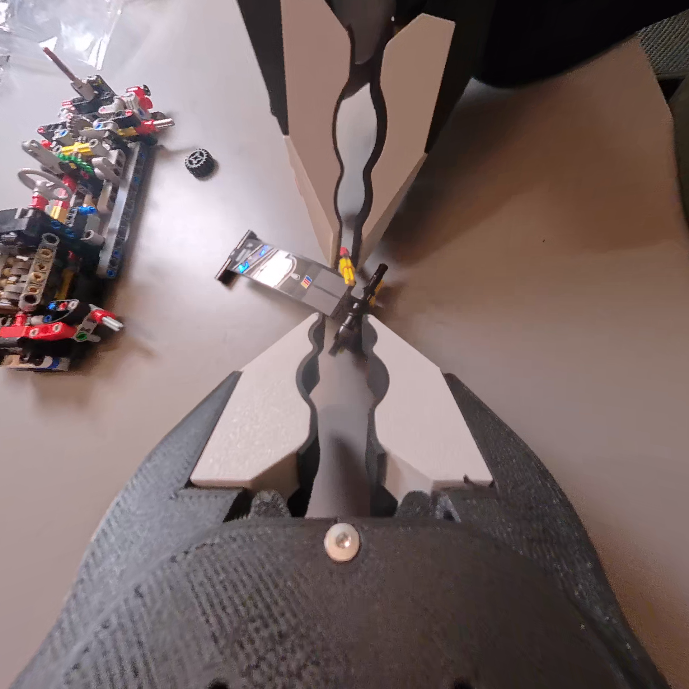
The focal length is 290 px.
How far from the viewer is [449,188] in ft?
0.592

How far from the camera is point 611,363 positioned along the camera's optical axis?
139mm

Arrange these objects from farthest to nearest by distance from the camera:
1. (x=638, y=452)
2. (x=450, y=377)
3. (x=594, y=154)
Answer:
1. (x=594, y=154)
2. (x=638, y=452)
3. (x=450, y=377)

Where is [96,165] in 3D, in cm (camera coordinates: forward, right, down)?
(20.7, -17.8, -12.8)

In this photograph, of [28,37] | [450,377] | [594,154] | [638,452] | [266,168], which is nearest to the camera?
[450,377]

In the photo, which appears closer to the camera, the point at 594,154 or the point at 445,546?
the point at 445,546

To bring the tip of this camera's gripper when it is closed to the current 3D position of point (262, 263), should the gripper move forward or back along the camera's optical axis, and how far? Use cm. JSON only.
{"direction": "forward", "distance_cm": 1.9}

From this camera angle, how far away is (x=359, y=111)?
0.211 metres

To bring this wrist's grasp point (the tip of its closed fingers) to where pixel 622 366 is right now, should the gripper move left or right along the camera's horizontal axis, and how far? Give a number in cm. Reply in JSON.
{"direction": "right", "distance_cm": 13.2}

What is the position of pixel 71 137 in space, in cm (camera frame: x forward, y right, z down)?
(22.3, -21.1, -16.0)

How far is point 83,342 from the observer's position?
0.624 feet

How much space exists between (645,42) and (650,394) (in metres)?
0.228

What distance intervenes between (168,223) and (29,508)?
201 millimetres

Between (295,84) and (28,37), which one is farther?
(28,37)

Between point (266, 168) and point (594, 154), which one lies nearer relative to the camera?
point (594, 154)

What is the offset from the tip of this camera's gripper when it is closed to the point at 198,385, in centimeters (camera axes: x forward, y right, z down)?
(2.3, -8.8, 3.9)

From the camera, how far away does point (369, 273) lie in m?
0.174

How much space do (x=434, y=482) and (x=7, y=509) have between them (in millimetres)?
259

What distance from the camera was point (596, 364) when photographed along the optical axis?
14.0cm

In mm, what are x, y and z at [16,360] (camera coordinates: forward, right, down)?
(179, -203, 10)

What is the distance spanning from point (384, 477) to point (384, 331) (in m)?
0.059

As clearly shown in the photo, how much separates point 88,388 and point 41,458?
0.049m

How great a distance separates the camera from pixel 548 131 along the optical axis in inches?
7.02

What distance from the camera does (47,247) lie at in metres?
0.178

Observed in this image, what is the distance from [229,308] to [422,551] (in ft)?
0.566

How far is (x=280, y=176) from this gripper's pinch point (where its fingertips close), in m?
0.129

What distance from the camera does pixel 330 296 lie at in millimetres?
151
